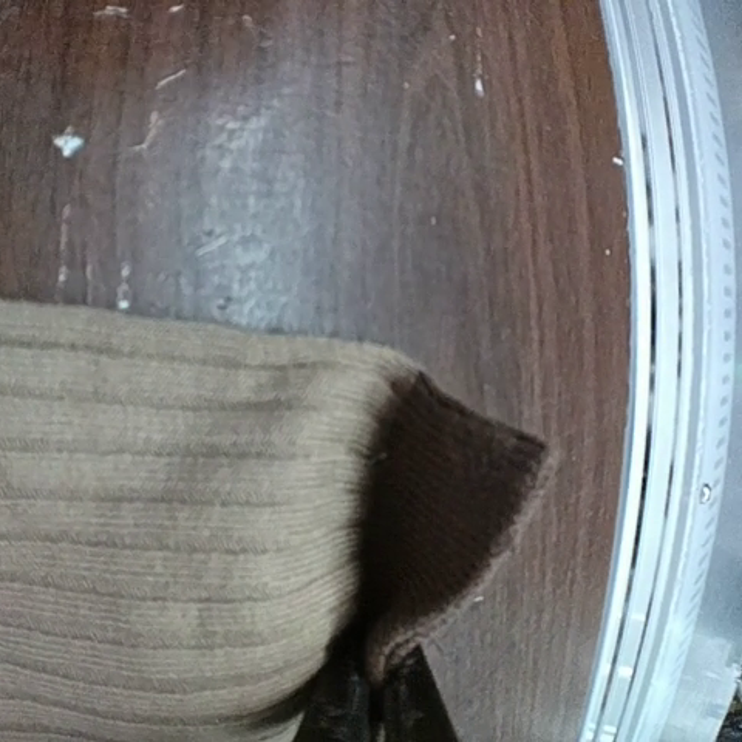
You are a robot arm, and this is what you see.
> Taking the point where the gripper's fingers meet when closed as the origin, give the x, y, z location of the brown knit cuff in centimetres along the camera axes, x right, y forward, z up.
(1.3, -0.9, 3.8)
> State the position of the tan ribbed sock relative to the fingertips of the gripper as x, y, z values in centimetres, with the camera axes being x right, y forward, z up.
(-3.4, -2.7, 3.5)
